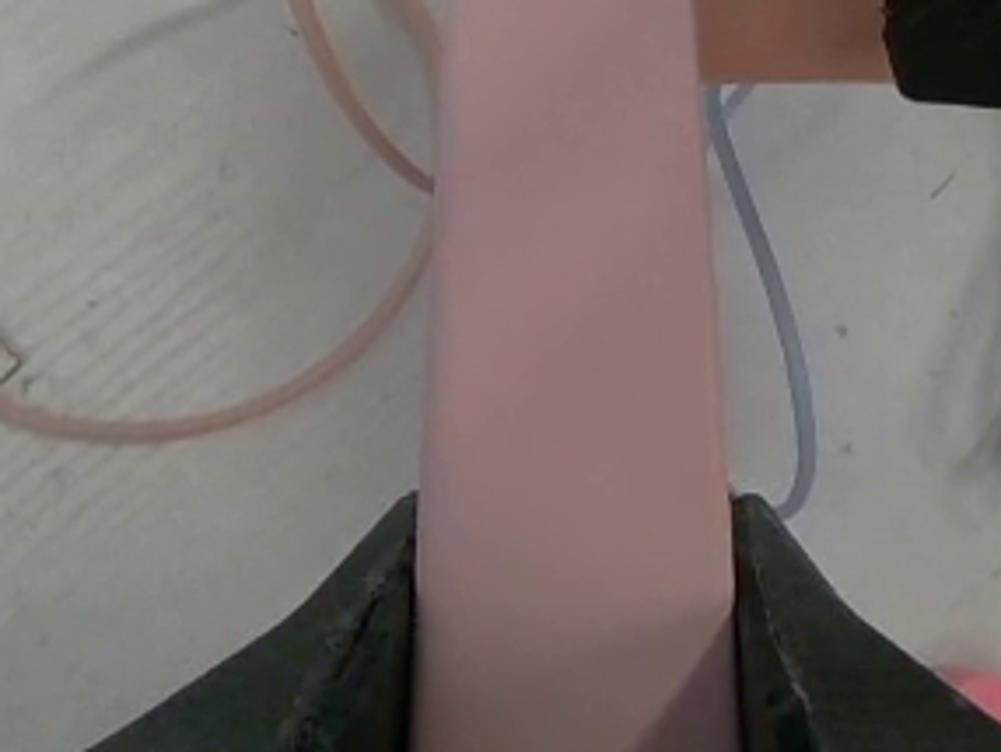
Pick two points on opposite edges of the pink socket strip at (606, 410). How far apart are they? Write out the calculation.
Actual span: about 2.5 cm
Opposite edges: (428, 410), (719, 410)
Span in pixels = 719 - 428 = 291 px
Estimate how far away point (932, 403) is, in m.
0.322
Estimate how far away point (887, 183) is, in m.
0.329
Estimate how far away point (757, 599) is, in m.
0.111
